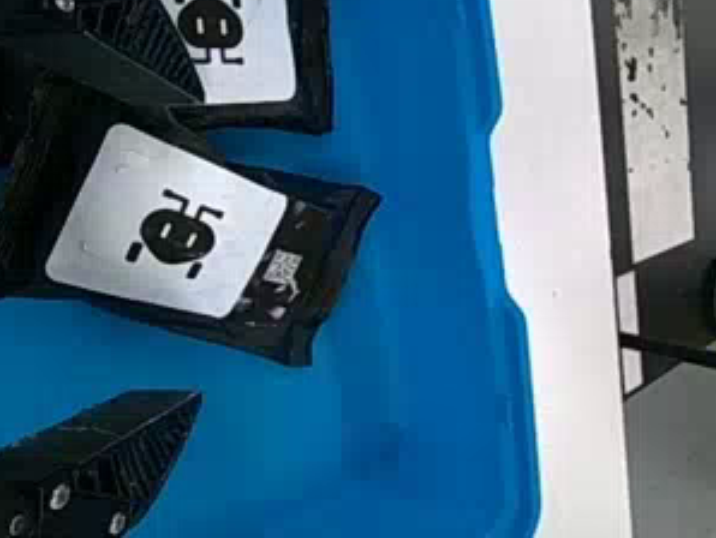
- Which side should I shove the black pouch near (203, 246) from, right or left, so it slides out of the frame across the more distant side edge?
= left
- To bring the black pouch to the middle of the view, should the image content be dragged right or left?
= right
